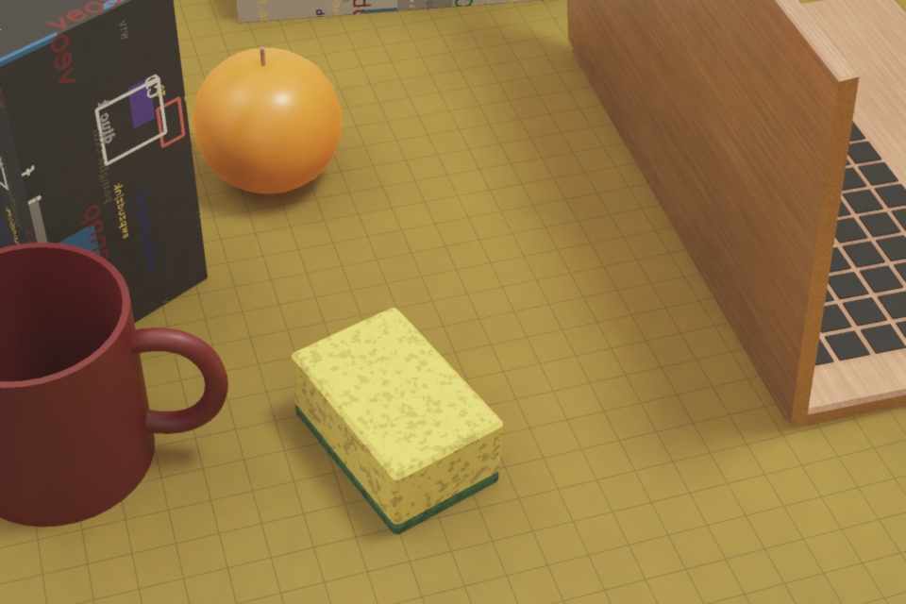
Operator: Kindly provide the distance between the sponge at (396,419) and the mug at (91,405).
Robot: 12.6 centimetres
Operator: distance camera the mug at (91,405)
Robot: 57.8 centimetres
Operator: Give me the depth of the sponge at (396,419).
Robot: 61.2 centimetres
Operator: Report the depth value at the laptop at (774,174).
Robot: 60.5 centimetres
Operator: Estimate how far from the lens the spot at pixel (228,301) is.
Robot: 71.7 centimetres
Operator: Distance of the spot at pixel (751,307) from the lens?
Robot: 67.4 centimetres
Operator: What's the range from the camera to the spot at pixel (643,382)?
Robot: 68.5 centimetres
